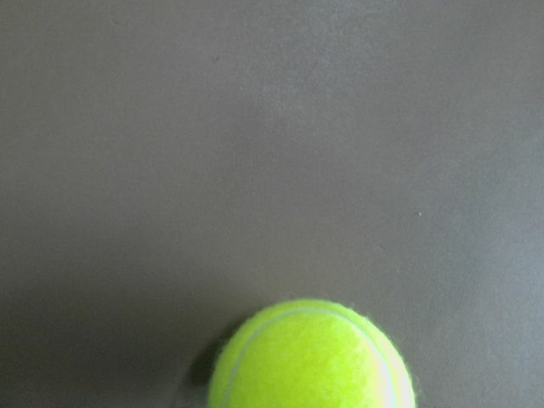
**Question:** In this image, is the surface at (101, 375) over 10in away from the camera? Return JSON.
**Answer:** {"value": false}

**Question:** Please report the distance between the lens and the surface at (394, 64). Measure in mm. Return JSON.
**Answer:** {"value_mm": 170}

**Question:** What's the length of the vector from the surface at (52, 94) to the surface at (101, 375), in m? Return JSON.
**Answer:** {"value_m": 0.112}

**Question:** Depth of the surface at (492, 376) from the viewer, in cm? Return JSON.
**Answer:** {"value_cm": 18.2}

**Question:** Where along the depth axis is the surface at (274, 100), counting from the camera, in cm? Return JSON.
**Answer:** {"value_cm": 16.3}

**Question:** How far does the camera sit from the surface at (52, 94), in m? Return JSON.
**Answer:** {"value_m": 0.151}

